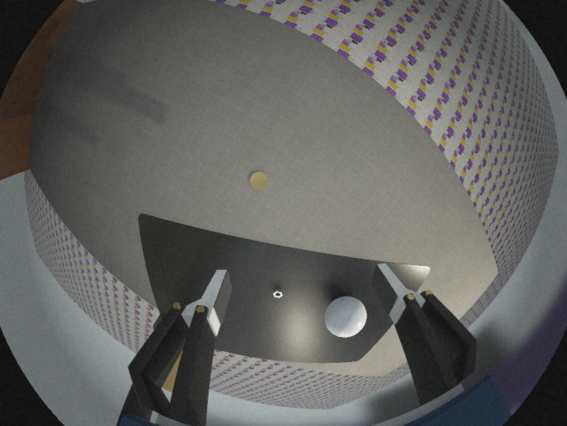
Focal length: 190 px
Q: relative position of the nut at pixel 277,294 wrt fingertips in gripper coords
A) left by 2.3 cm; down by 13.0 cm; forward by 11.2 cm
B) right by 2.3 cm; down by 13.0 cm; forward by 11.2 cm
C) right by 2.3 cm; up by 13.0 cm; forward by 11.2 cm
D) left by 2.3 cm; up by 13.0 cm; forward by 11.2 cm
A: A)
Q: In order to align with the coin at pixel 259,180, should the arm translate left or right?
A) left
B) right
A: A)
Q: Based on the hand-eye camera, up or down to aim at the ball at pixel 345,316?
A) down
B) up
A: A)
